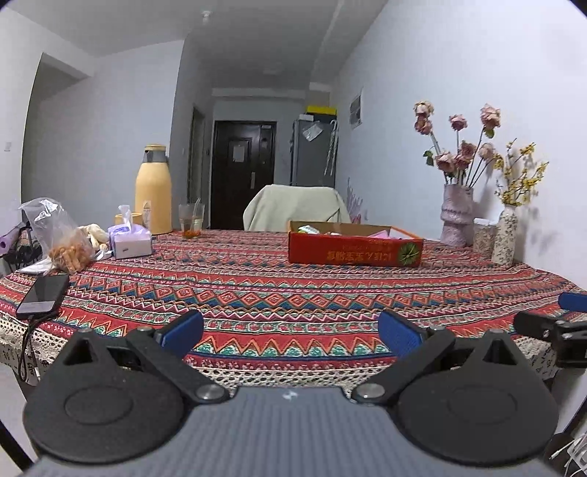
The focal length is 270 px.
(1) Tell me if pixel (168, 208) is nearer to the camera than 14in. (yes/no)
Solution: No
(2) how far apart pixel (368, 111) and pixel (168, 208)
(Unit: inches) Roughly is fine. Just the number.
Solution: 78
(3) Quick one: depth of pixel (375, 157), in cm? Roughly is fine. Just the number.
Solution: 208
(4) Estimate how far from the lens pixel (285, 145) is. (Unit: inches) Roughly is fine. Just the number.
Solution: 192
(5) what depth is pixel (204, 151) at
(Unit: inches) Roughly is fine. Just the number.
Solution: 171
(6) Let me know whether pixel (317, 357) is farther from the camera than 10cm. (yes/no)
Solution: Yes
